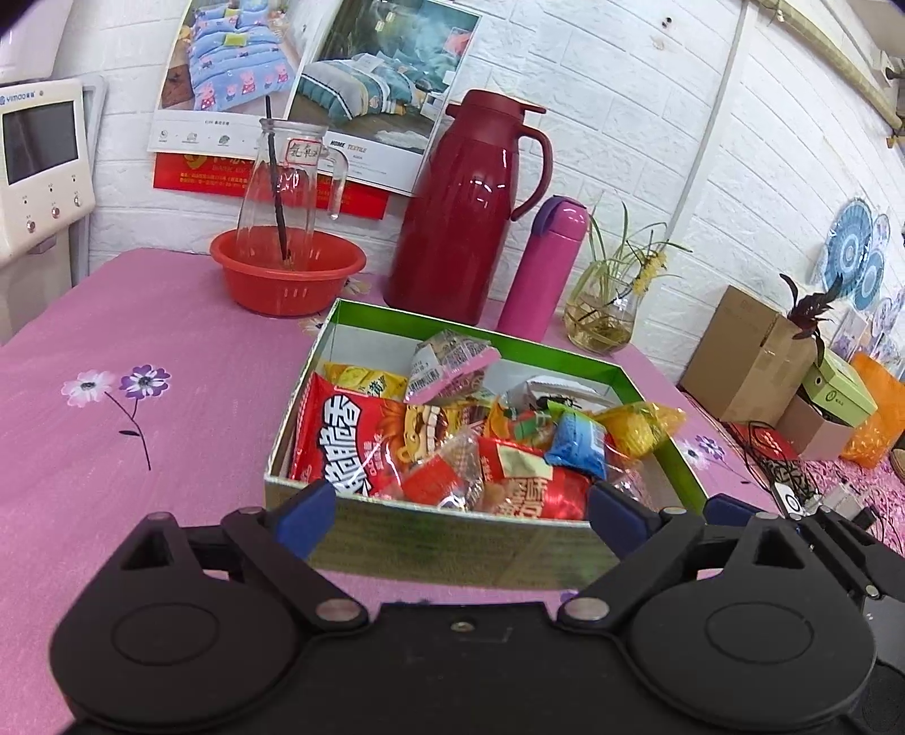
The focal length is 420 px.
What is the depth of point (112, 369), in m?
0.271
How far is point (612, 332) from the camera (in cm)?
58.7
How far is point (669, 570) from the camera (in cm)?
7.0
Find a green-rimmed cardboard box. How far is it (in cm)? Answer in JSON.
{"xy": [453, 536], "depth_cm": 19.7}
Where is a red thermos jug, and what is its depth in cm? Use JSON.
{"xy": [462, 214], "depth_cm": 47.0}
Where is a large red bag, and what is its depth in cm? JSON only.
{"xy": [346, 440], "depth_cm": 23.6}
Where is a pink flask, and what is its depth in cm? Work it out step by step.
Position in the image: (549, 266)
Opposite edges: (521, 259), (568, 278)
Span in pixels = √((568 - 521)² + (278 - 259)²) = 51 px
True span ≈ 6.2 cm
Distance = focal length × true span / span in pixels = 420 × 6.2 / 51 = 51.1 cm
